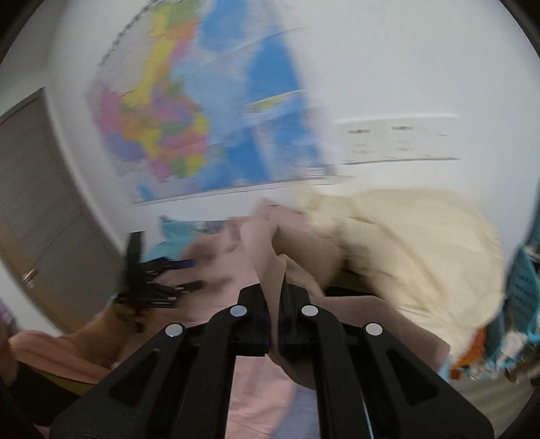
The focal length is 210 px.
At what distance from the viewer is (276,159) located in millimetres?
503

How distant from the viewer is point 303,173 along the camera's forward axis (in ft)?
1.629

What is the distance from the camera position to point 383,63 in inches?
10.91

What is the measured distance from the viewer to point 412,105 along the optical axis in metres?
0.303

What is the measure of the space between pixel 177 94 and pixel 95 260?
1567 millimetres

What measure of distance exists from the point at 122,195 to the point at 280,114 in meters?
1.008

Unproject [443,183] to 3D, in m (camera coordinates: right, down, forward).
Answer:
(0.397, -0.082, 0.349)

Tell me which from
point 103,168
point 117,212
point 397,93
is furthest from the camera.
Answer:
point 117,212

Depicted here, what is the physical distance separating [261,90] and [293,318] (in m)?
0.469

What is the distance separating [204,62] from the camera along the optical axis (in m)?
0.389

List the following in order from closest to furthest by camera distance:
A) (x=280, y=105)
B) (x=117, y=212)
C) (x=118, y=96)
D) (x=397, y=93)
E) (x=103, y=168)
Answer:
(x=397, y=93), (x=280, y=105), (x=118, y=96), (x=103, y=168), (x=117, y=212)

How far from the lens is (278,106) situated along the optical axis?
41.9 centimetres

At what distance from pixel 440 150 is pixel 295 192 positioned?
384mm

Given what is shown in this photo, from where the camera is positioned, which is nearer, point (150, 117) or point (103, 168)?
point (150, 117)

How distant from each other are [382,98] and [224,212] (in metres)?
0.583

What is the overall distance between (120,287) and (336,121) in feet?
1.789

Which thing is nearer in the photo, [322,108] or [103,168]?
[322,108]

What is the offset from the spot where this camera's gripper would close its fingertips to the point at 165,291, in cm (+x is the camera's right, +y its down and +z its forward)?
(-19.5, 9.6, 20.1)

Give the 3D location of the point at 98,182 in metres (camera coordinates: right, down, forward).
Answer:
(-1.159, -0.246, 1.009)

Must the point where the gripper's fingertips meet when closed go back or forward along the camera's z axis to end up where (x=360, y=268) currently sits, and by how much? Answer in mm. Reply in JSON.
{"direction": "forward", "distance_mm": 205}

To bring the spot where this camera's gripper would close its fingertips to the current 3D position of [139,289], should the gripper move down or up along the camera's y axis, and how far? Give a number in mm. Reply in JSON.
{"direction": "down", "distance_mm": 92}

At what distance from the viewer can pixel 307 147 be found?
1.494 feet

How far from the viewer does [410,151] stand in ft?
1.159

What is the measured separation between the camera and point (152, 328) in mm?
352

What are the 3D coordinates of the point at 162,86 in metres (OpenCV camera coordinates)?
(-0.324, -0.396, 0.460)

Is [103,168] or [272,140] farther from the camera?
[103,168]

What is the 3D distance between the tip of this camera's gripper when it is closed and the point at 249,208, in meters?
0.519
